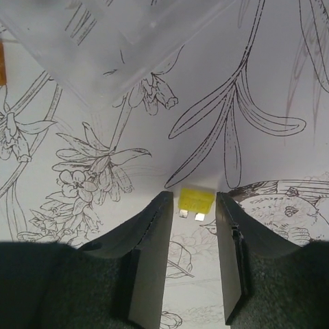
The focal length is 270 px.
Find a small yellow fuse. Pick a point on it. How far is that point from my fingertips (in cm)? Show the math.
Where the fingertips would meet: pixel (187, 198), depth ~ 14.9 cm
Small yellow fuse: pixel (196, 200), depth ~ 15.3 cm
Ahead = object depth - fingertip depth = 15.3 - 14.9 = 0.4 cm
Right of the fingertips ~ 0.5 cm
Down from the fingertips ~ 0.2 cm
Distance = sqrt(ahead**2 + right**2 + down**2) = sqrt(0.4**2 + 0.5**2 + 0.2**2) = 0.7 cm
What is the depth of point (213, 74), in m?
0.128
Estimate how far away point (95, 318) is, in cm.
4.8
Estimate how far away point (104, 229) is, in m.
0.164
